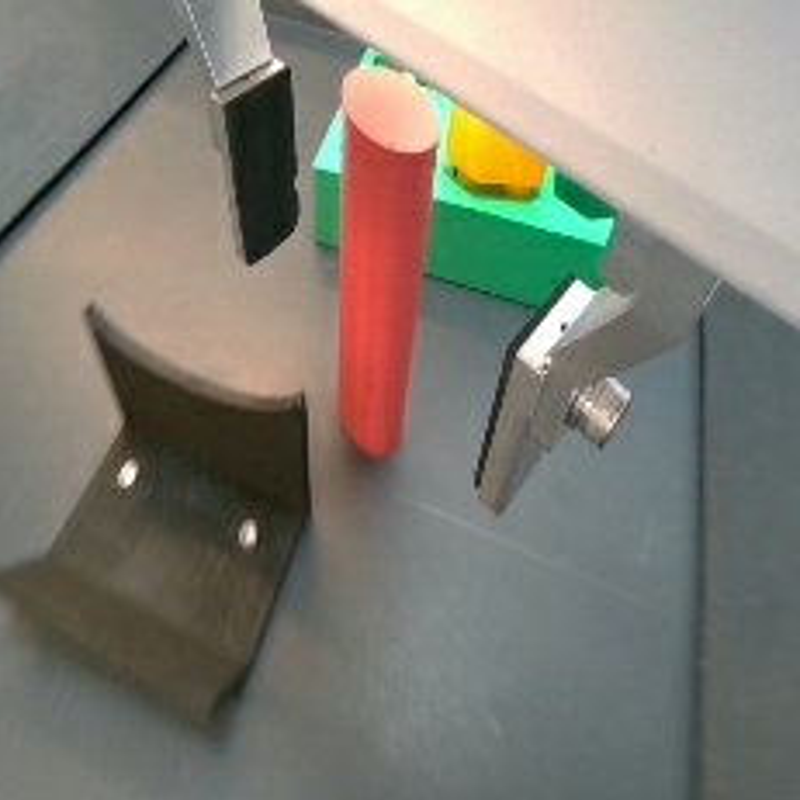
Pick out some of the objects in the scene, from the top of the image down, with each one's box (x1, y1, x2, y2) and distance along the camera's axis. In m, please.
red cylinder: [339, 66, 440, 457]; 0.211 m
green block: [312, 90, 613, 305]; 0.364 m
yellow peg: [447, 104, 547, 197]; 0.341 m

